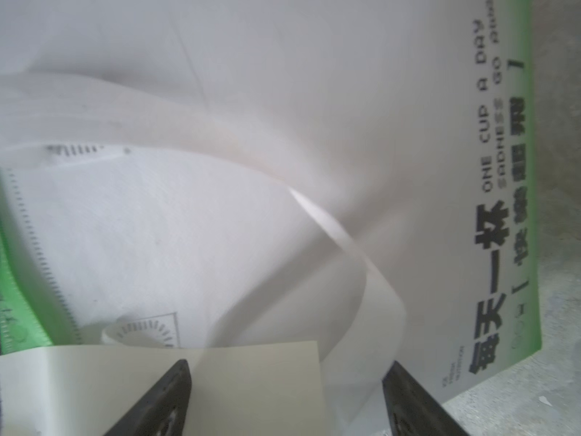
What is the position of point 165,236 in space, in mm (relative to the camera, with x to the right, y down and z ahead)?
(-50, 7, 95)

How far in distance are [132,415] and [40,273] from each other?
0.07 meters

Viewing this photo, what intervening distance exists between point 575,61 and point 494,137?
0.16 m

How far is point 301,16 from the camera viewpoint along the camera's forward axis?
0.09m

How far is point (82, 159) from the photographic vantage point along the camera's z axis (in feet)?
0.28

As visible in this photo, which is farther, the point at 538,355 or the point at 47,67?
the point at 538,355

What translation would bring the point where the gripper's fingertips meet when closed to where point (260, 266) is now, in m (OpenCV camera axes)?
(-0.012, -0.036, 0.012)

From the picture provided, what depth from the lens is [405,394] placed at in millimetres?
74

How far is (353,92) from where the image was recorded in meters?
0.10

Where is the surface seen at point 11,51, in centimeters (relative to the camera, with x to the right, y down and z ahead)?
(-8.8, -4.9, 7.8)

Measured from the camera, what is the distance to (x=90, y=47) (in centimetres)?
8.1

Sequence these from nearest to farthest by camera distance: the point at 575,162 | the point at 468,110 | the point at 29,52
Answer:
the point at 29,52 → the point at 468,110 → the point at 575,162

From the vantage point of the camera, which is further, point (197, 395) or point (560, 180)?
point (560, 180)

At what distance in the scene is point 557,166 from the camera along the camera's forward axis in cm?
19.5

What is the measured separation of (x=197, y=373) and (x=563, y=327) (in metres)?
0.26

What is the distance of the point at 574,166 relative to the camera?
187 mm

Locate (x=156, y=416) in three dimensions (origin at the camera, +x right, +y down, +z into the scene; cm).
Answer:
(-3.8, 5.3, 6.6)

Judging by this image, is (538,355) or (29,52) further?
(538,355)

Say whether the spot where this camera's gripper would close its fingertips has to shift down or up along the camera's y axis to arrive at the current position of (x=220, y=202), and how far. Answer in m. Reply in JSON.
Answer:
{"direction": "up", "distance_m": 0.061}

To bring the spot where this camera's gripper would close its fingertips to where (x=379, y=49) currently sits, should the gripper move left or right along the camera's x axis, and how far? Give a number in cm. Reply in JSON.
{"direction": "right", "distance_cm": 3.4}

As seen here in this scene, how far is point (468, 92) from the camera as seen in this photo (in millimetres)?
106

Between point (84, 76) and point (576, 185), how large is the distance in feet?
0.98

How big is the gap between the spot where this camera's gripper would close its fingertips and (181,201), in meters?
0.07

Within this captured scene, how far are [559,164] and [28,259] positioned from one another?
329 millimetres

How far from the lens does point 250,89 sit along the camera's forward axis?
0.09 m

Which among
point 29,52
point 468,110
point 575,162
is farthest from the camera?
point 575,162
